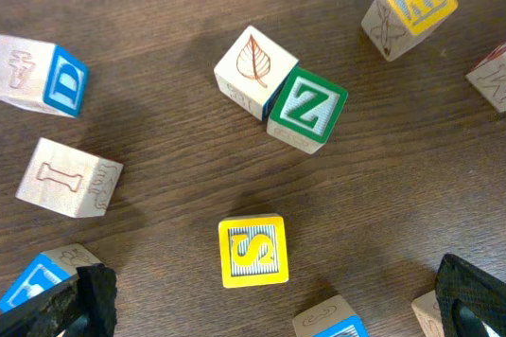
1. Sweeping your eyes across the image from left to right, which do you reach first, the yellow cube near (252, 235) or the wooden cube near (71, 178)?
The wooden cube.
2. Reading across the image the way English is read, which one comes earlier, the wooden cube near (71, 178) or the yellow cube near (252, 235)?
The wooden cube.
